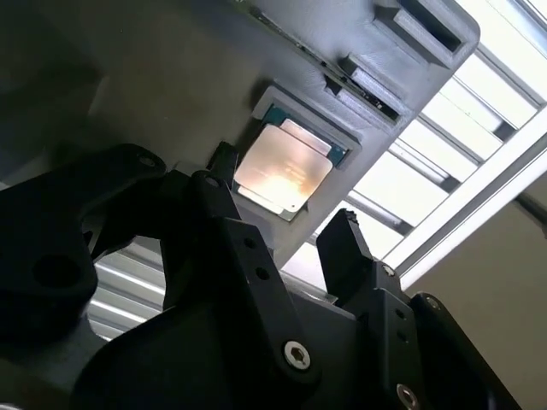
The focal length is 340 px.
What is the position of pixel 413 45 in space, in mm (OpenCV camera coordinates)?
(63, -71, 150)

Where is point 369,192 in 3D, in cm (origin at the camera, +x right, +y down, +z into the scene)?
(6.0, -0.7, 21.0)

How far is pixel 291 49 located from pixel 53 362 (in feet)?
0.494

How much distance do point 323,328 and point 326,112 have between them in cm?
12.3

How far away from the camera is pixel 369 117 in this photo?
0.506 feet

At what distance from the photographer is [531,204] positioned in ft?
1.340

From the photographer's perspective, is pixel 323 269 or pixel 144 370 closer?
pixel 144 370

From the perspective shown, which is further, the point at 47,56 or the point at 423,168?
the point at 423,168

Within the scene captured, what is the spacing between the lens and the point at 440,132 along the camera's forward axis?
190mm

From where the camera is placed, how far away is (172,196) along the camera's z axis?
10.9 centimetres

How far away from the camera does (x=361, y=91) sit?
0.149 meters

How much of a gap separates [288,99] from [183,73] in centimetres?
5.3

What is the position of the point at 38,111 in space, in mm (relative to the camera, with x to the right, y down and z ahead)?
(-121, -48, 173)

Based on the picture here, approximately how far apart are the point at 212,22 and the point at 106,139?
8.4cm

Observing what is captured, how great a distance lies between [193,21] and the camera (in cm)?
15.3

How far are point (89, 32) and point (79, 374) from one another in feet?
0.511

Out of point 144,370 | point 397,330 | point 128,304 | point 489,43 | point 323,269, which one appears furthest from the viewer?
point 128,304

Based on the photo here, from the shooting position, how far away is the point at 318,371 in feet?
0.204

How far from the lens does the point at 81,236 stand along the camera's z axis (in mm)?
68

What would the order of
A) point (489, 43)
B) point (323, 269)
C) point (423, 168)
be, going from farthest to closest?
1. point (423, 168)
2. point (489, 43)
3. point (323, 269)

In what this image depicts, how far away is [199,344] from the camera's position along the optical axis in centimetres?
6.5

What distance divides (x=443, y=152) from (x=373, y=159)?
0.045 m

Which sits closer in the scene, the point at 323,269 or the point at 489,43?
the point at 323,269
